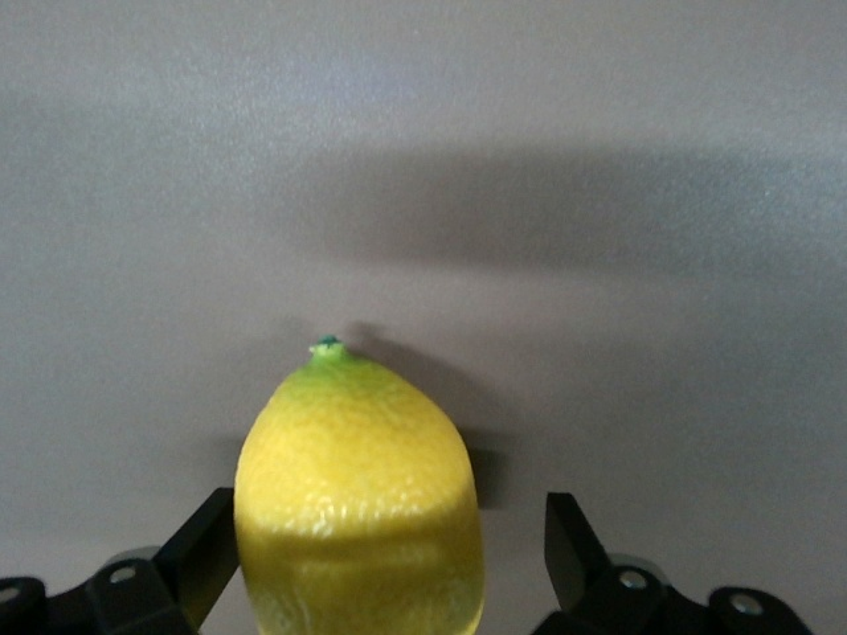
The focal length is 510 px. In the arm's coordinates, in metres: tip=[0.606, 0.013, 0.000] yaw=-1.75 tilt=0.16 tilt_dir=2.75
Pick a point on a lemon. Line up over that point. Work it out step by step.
Lemon: at (357, 512)
Going straight down, the gripper lands at: (396, 508)
Gap right in the image: about -0.002 m
Gap up in the image: about 0.035 m
Image right, in the arm's axes = (cos(yaw), sin(yaw)) = (cos(-1.75), sin(-1.75)) = (-0.178, -0.984)
Image up, in the arm's axes = (-sin(yaw), cos(yaw)) = (0.984, -0.178)
Move = gap right * image right + gap up * image up = -0.002 * (-0.178, -0.984) + 0.035 * (0.984, -0.178) = (0.035, -0.004) m
New position = tip + move = (0.606, 0.013) + (0.035, -0.004) = (0.641, 0.009) m
Distance to move = sqrt(0.035^2 + (-0.004)^2) = 0.035 m
Lined up before the move (within 0.02 m)? 0.035 >= 0.02, so no
